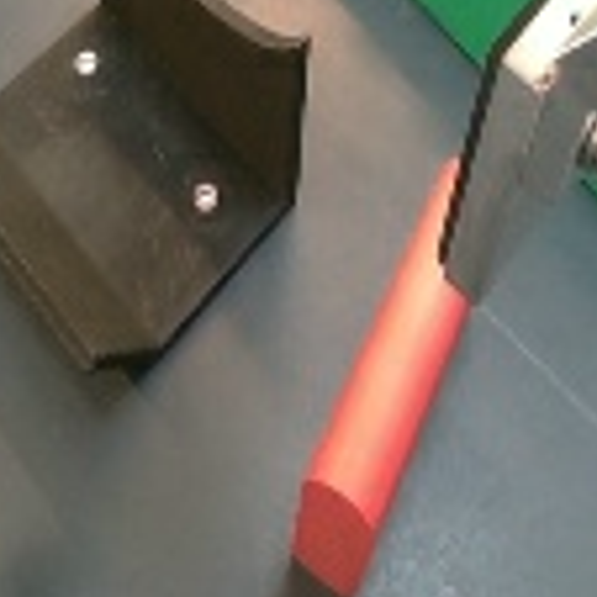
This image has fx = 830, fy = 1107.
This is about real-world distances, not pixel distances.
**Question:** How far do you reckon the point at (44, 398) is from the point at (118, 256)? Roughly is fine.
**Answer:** 50 mm

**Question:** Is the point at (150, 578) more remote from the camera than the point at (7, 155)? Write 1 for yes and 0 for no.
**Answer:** 0

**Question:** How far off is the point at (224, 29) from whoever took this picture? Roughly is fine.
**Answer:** 303 mm

